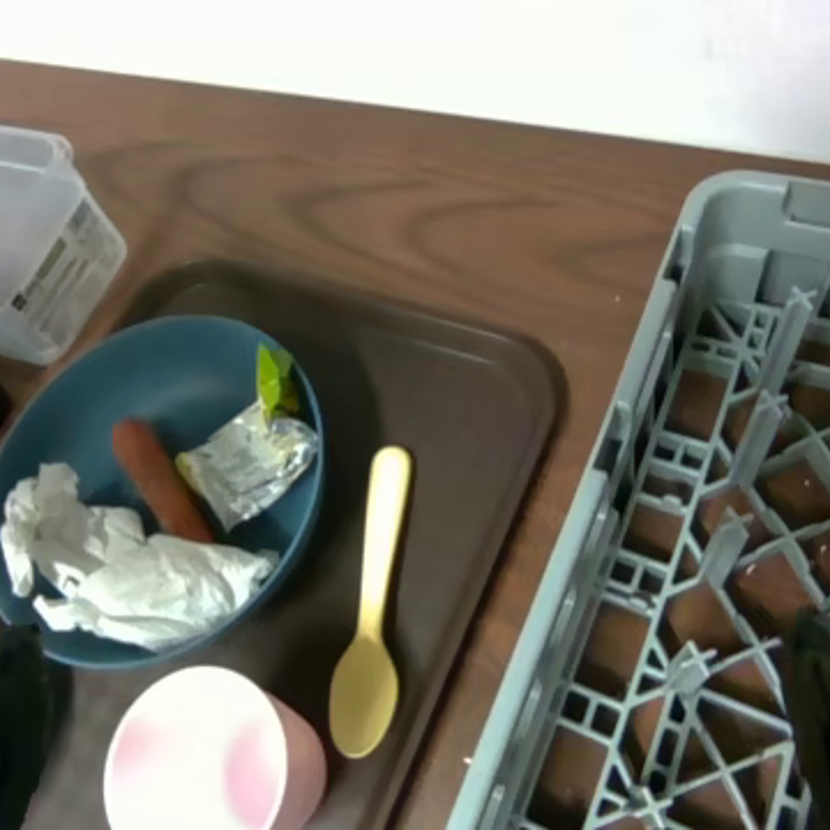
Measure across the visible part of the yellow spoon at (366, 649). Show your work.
Real size ≈ 15.7 cm
Opposite edges: (360, 758), (378, 449)
Size in the image = √((378 - 360)² + (758 - 449)²) = 310 px
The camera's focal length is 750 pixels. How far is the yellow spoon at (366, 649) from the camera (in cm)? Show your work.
Depth = focal length · real size / size in the image = 750 · 15.7 / 310 = 38.0 cm
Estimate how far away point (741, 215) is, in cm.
35.4
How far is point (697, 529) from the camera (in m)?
0.36
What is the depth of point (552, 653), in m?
0.29
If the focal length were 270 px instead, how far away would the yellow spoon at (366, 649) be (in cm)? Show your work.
Depth = focal length · real size / size in the image = 270 · 15.7 / 310 = 13.7 cm
